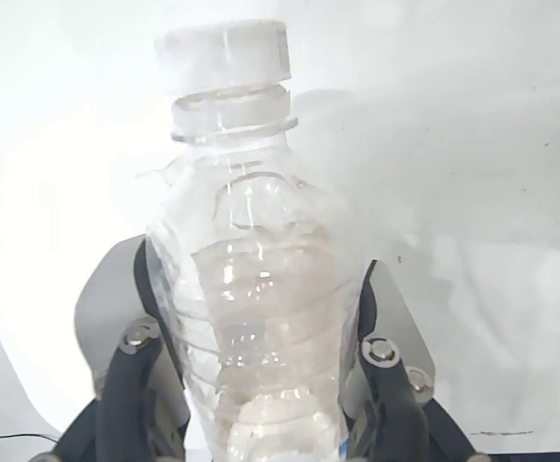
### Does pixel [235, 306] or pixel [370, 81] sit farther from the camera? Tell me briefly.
Looks like pixel [370, 81].

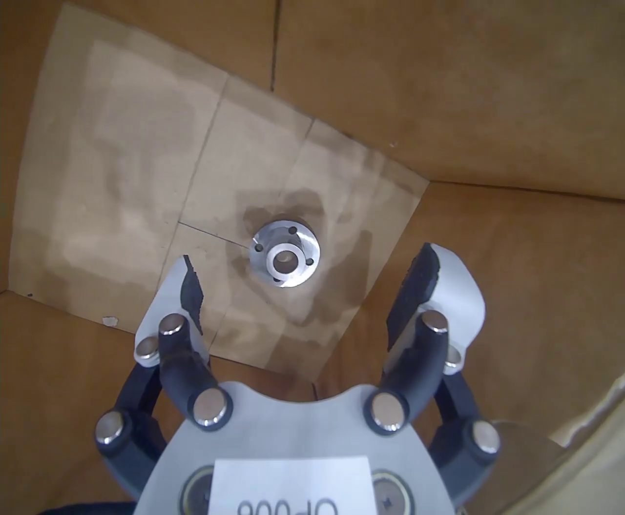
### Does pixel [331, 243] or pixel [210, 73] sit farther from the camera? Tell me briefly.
Looks like pixel [331, 243].

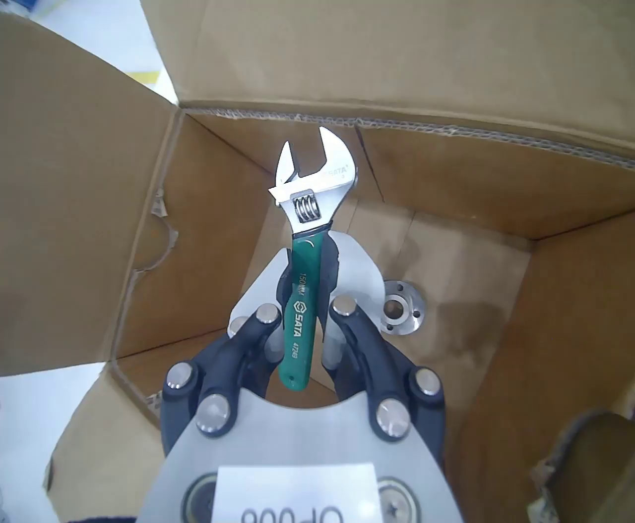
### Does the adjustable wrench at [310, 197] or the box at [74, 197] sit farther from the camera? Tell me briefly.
Looks like the box.

